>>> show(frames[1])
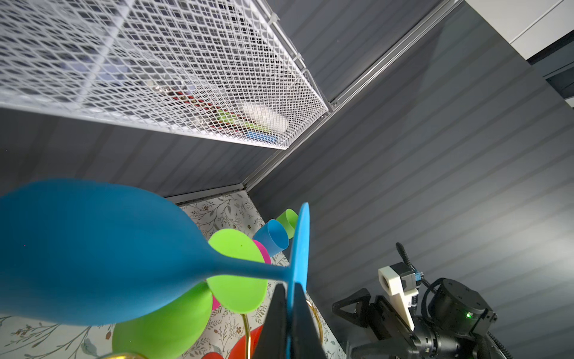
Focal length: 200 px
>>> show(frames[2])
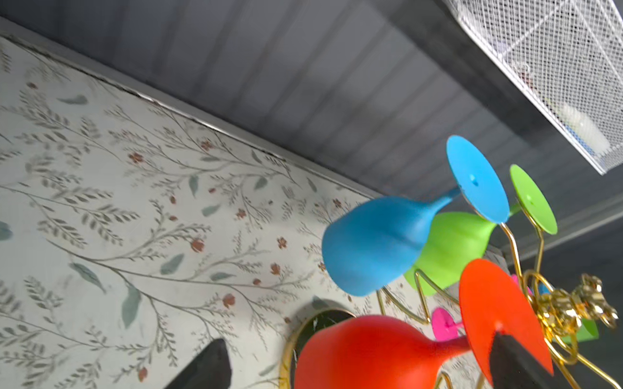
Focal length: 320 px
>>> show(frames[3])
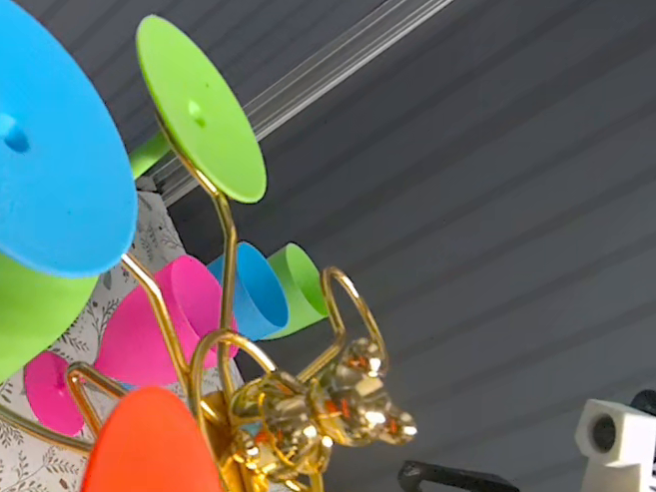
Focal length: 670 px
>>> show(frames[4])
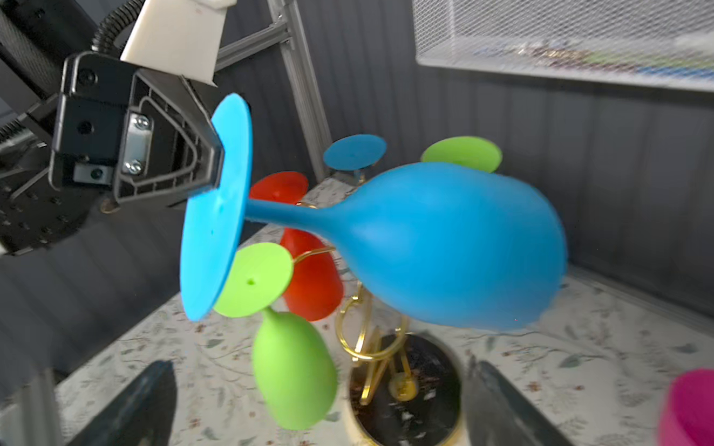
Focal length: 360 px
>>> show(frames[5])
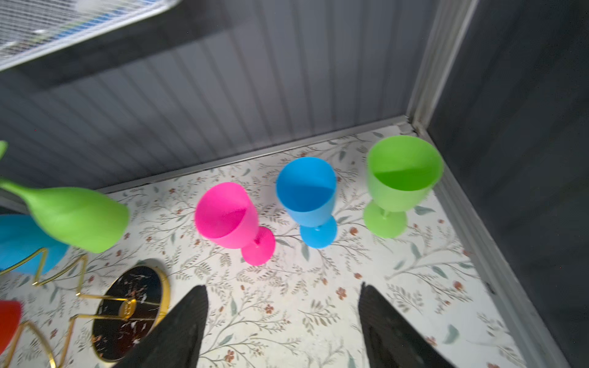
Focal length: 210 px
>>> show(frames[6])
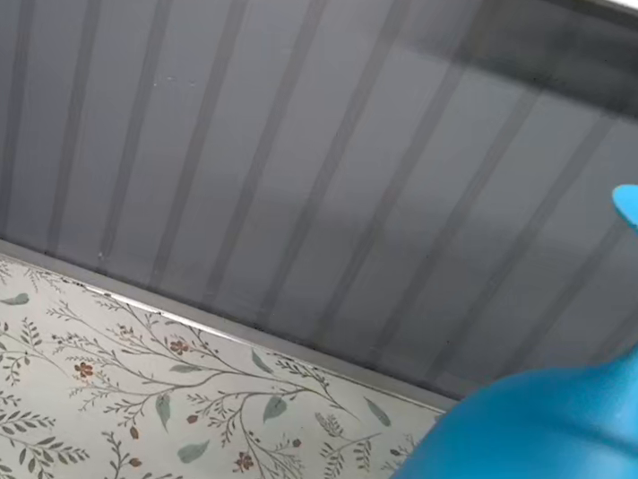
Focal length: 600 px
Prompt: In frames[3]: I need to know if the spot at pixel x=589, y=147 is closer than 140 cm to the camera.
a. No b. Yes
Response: b

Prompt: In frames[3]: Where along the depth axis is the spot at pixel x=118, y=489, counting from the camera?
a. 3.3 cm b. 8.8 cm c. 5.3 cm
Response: b

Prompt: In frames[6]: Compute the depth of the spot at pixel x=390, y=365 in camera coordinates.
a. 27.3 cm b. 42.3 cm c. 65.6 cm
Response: c

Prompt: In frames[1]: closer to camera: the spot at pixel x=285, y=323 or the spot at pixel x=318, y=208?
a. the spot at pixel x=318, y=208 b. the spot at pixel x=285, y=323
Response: b

